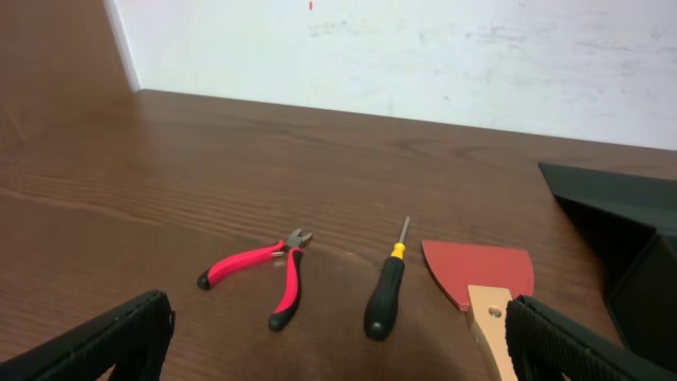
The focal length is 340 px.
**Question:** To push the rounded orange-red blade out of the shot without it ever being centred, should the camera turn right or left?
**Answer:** left

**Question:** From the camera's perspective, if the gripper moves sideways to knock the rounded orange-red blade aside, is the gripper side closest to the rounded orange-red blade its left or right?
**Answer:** right

